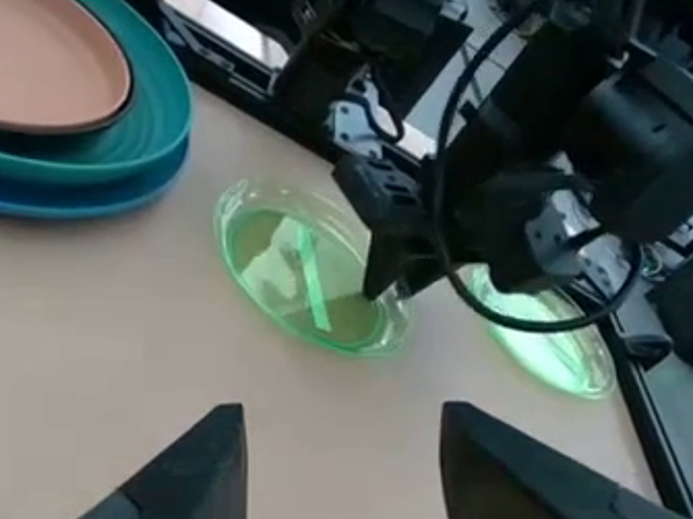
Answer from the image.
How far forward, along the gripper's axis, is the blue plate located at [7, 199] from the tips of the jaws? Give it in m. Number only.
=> 0.238
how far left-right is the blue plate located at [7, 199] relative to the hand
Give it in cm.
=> left 14.2
